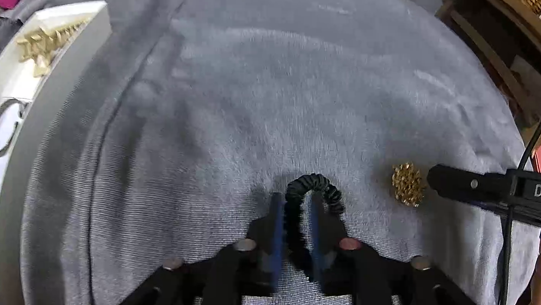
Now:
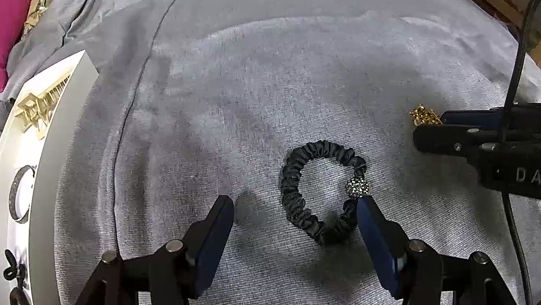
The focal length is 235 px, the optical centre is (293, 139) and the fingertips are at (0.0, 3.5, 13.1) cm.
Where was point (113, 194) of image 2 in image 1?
[97, 162]
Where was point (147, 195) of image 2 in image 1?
[131, 174]
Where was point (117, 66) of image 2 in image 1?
[133, 29]
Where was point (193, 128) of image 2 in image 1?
[191, 121]
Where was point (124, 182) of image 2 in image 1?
[112, 154]
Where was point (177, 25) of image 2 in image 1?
[202, 6]
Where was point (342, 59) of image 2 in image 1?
[348, 96]
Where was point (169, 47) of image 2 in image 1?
[187, 26]
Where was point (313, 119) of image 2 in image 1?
[306, 149]
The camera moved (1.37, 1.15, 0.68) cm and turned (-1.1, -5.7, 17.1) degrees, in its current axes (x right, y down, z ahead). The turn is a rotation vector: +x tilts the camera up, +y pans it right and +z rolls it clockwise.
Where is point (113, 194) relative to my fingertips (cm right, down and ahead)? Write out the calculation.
In image 1: (97, 162)
Lens distortion: significant, but it mostly cancels in the depth
Without the rotation = (97, 162) rotated by (1.1, 5.7, -17.1) degrees = (147, 205)
Shift in x = 147 - 113 = 34 px
Pixels from centre = 147 - 293 = -146 px
Depth = (focal length * move right - pixels from centre * move ahead) / shift = (235 * 1.37 - (-146) * 0.68) / 34 = (321.95 - (-99.28)) / 34 = 421.23 / 34 = 12.4 cm
Right of the camera ≈ -12.5 cm
Down from the camera ≈ 3.8 cm
From the fingertips = (right, down, depth) - fingertips = (-12.5, 3.8, 12.4) - (0.0, 3.5, 13.1) = (-12.5, 0.3, -0.7) cm
If I closed now, would that point be between the fingertips? no
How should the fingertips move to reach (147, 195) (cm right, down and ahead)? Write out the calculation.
In image 1: (131, 174)
Lens distortion: significant, but it mostly cancels in the depth
Without the rotation = (131, 174) rotated by (1.1, 5.7, -17.1) degrees = (179, 208)
Shift in x = 179 - 147 = 32 px
Pixels from centre = 179 - 293 = -114 px
Depth = (focal length * move right - pixels from centre * move ahead) / shift = (235 * 1.37 - (-114) * 0.68) / 32 = (321.95 - (-77.52)) / 32 = 399.47 / 32 = 12.5 cm
Right of the camera ≈ -9.3 cm
Down from the camera ≈ 3.6 cm
From the fingertips = (right, down, depth) - fingertips = (-9.3, 3.6, 12.5) - (0.0, 3.5, 13.1) = (-9.3, 0.1, -0.6) cm
If I closed now, would that point be between the fingertips? no
